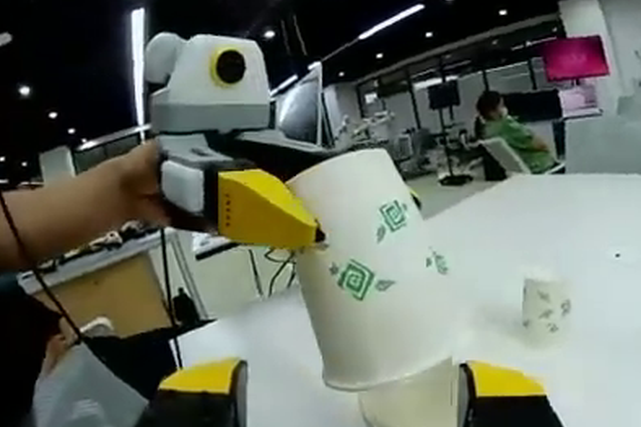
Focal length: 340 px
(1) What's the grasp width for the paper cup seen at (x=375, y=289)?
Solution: around 5 cm
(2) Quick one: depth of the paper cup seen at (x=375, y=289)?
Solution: around 12 cm
